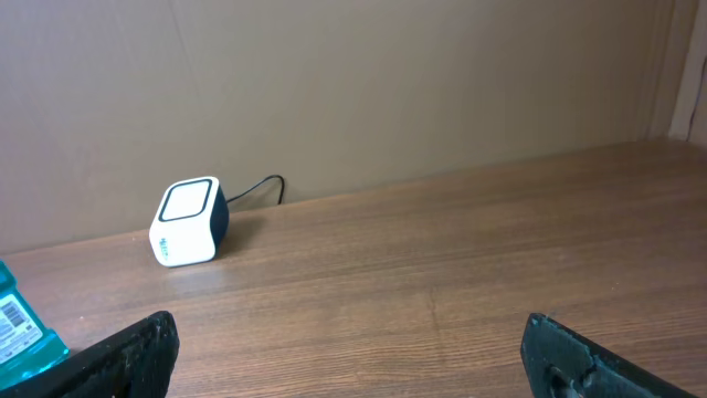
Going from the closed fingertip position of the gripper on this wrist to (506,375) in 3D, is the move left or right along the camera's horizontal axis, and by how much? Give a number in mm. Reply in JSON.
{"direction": "right", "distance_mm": 120}

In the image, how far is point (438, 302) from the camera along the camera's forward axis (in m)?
0.356

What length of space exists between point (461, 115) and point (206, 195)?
1.391ft

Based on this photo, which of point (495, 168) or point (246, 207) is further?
point (246, 207)

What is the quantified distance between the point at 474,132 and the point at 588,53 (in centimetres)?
20.3

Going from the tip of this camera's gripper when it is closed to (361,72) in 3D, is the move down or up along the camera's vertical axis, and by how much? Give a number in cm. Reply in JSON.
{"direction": "up", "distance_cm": 23.1}

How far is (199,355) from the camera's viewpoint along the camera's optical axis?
349mm

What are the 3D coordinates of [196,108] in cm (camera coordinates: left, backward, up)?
(24.9, -57.8, 14.4)

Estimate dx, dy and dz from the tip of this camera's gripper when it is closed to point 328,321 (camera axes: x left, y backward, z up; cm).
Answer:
(2.1, -26.5, -8.9)

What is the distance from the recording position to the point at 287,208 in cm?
62.2

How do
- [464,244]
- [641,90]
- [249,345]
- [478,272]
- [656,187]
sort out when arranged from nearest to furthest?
[249,345] < [478,272] < [464,244] < [656,187] < [641,90]

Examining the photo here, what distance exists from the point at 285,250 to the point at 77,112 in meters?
0.419

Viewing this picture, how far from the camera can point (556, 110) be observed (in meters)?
0.590

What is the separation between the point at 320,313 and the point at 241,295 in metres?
0.112

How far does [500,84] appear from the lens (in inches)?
22.48

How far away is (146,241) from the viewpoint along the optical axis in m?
0.607

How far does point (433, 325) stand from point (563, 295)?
0.416 ft

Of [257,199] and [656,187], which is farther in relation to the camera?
[257,199]

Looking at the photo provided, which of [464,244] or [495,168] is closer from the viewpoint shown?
[464,244]

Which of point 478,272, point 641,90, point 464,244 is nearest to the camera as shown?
point 478,272

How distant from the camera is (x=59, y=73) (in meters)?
0.550

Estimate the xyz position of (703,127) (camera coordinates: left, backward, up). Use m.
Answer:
(-0.554, -0.559, 0.110)

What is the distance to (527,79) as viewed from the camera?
567 mm

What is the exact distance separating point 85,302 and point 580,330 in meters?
0.573

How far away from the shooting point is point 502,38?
540mm

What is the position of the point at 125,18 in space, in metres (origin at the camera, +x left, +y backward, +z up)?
(0.328, -0.518, 0.262)

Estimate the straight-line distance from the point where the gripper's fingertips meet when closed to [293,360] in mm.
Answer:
259
